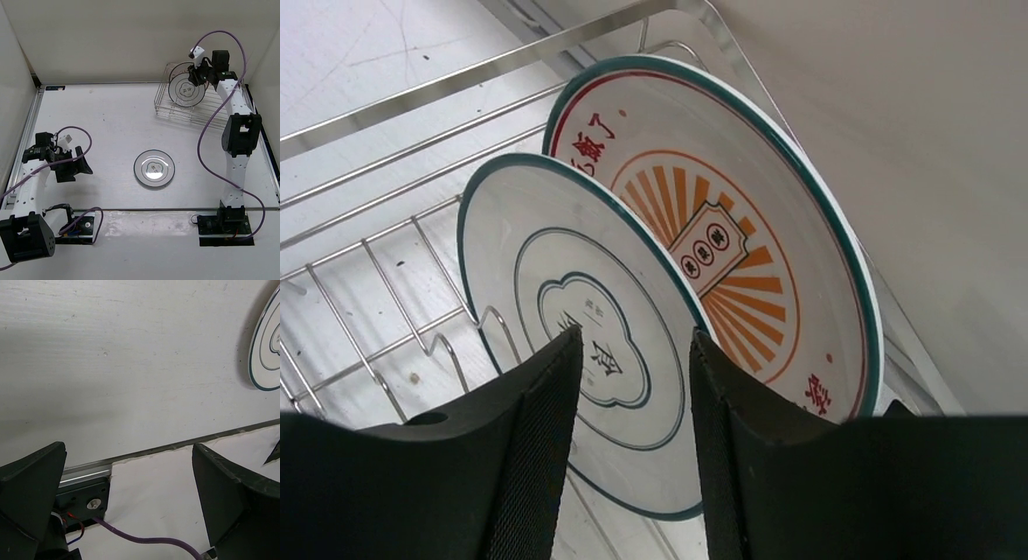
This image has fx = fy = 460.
The gripper tips — how far from the orange-patterned plate near x=748, y=233 in m? 0.057
